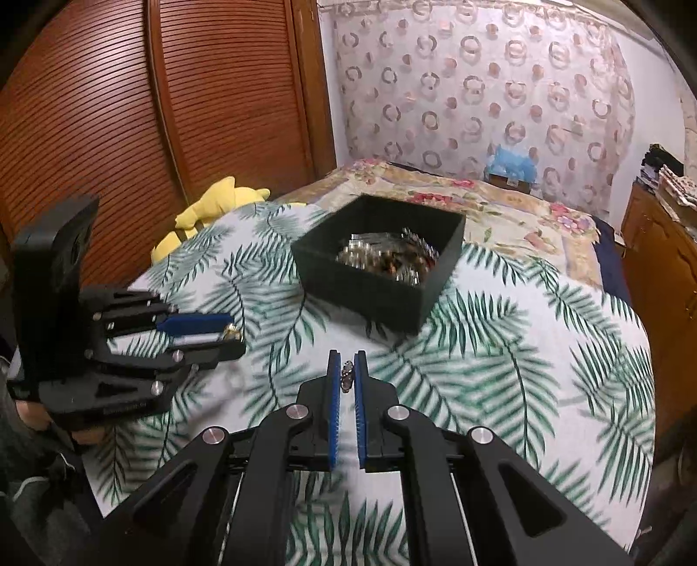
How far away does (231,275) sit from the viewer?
0.317 m

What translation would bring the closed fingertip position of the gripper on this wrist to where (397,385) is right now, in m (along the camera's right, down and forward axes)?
(0.036, 0.031, 0.060)

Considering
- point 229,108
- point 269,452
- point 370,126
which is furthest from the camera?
point 370,126

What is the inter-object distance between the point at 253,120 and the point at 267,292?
1040mm

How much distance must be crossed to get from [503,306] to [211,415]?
0.917ft

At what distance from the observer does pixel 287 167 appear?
120.6cm

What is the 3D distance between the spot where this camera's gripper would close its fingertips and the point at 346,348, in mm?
92

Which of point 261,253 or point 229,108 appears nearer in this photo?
point 261,253

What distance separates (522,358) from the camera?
7.26 inches

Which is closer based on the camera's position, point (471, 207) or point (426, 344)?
point (426, 344)

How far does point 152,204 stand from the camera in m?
0.748

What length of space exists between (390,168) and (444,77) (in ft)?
3.160

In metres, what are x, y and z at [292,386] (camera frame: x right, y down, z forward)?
(-0.043, 0.073, 0.198)

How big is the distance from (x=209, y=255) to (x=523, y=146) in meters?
2.018

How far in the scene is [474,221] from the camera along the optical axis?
0.928m

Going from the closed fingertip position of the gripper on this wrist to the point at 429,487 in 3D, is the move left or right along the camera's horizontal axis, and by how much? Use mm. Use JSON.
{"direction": "right", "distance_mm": 18}

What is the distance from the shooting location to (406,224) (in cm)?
29.6

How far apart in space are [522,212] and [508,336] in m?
1.048

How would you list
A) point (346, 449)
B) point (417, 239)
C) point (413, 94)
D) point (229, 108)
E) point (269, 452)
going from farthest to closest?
point (413, 94)
point (229, 108)
point (417, 239)
point (346, 449)
point (269, 452)

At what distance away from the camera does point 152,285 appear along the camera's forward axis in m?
0.330

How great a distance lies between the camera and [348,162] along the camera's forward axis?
2.276m

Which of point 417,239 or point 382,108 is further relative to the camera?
point 382,108

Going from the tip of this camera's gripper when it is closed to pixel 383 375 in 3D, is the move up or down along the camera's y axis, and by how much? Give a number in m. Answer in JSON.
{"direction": "down", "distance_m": 0.025}

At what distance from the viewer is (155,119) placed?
61.3cm

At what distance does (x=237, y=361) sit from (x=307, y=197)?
98.0cm

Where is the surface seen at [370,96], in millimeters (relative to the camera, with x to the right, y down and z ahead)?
(192, -1593, 1723)

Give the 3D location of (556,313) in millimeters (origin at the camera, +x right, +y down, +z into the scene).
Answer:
(212, 19, 211)
